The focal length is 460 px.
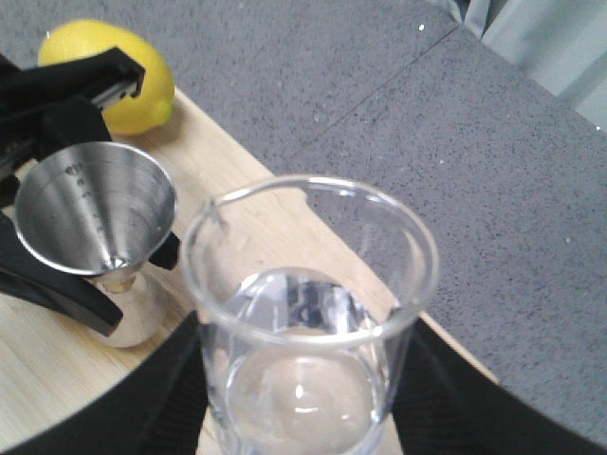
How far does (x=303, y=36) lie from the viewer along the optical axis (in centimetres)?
44.1

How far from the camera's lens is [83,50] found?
0.26 meters

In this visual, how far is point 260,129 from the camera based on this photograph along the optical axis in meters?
0.37

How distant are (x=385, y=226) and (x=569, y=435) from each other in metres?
0.07

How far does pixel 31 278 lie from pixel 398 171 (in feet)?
0.98

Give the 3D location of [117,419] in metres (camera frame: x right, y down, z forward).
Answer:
(-0.028, 0.030, 0.070)

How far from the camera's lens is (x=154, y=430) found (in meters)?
0.07

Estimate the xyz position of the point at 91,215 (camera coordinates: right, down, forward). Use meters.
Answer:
(-0.077, -0.001, 0.167)

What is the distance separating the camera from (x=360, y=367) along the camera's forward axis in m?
0.12

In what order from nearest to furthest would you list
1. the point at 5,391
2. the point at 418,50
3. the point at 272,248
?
the point at 272,248 < the point at 5,391 < the point at 418,50

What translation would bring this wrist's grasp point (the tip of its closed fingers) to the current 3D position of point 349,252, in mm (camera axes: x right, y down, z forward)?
(12, -21, 20)

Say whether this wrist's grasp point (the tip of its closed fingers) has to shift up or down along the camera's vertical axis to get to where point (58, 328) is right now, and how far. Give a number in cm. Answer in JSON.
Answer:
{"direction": "down", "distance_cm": 2.7}

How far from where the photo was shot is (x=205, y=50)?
0.40 meters

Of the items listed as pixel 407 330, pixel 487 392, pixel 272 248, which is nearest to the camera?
pixel 487 392

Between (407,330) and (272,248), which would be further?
(272,248)

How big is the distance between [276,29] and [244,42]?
0.04 metres

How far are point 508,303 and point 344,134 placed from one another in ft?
0.61

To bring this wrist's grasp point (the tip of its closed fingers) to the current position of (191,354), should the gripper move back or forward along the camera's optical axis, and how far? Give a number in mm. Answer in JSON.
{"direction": "back", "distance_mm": 25}

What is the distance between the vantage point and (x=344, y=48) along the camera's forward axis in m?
0.45

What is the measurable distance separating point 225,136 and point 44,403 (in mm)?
197

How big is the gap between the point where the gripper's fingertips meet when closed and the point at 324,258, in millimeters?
29

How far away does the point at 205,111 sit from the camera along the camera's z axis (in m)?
0.37

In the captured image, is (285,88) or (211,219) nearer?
(211,219)

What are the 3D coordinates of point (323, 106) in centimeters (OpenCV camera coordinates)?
(1.4, -9.7, 40.4)

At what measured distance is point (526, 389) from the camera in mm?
325

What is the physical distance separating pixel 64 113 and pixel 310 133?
23.3 cm

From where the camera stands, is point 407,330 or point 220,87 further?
point 220,87
